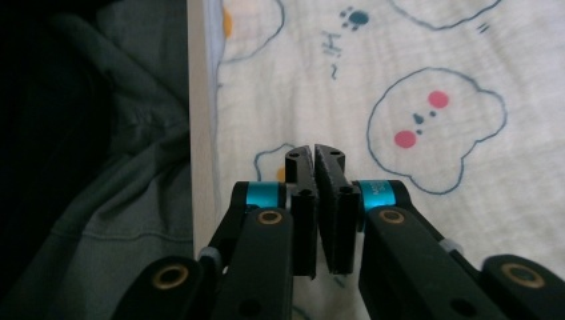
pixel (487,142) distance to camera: 12 centimeters
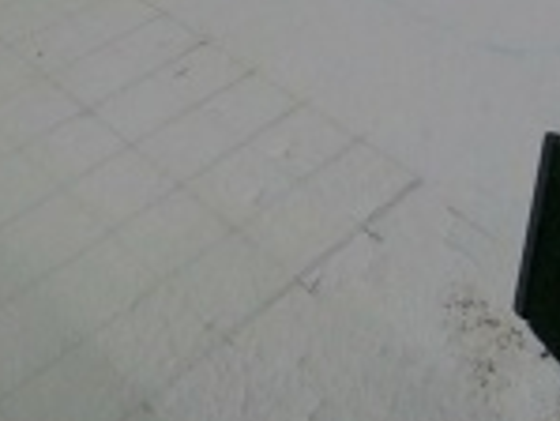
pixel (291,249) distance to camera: 20 centimeters
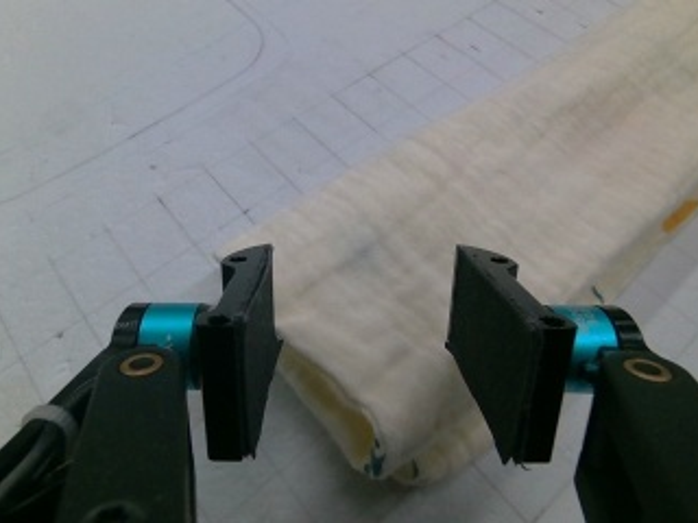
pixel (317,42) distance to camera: 20 centimeters
